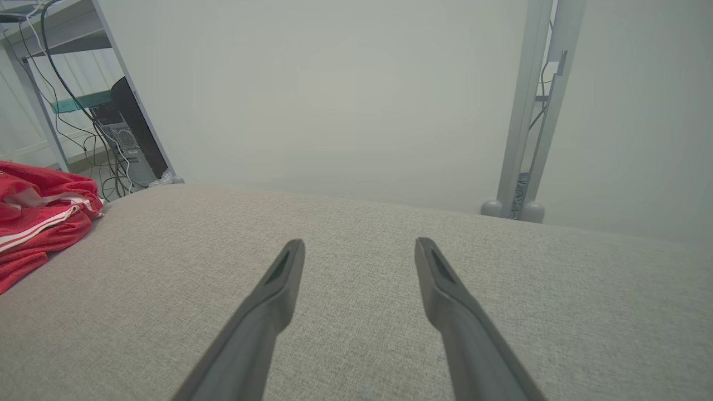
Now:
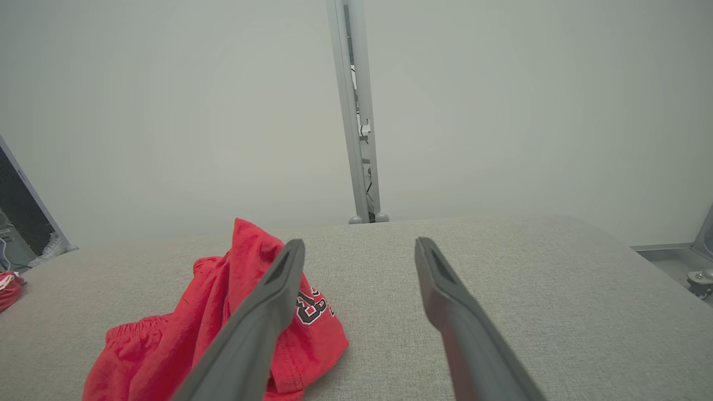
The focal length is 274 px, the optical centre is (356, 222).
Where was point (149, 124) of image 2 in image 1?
[257, 46]
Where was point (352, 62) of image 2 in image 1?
out of view
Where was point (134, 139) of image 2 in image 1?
[240, 65]
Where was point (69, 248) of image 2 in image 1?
[176, 180]
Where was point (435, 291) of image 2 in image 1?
on the gripper
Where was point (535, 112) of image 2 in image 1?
out of view
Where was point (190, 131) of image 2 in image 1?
[301, 58]
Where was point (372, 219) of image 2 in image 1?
[517, 207]
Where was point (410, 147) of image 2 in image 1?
[625, 107]
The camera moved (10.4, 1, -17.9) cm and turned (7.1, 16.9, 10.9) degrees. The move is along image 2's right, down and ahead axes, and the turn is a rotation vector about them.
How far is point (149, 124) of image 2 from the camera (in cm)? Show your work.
Same point in image 1: (257, 46)
Lens distortion: small
Without the rotation = (257, 46) rotated by (-7.1, -16.9, -10.9) degrees = (129, 95)
Parallax in y = 95 - 124 = -29 px
Pixels from centre = 95 - 222 = -127 px
Depth = (focal length * move down - pixels from centre * move ahead) / parallax = (274 * 1 - (-127) * (-17.9)) / (-29) = (274 - 2273.3) / (-29) = -1999.3 / (-29) = 68.9 cm
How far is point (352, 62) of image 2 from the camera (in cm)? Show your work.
Same point in image 1: out of view, so can't triangulate
Estimated depth ≈ 63.6 cm
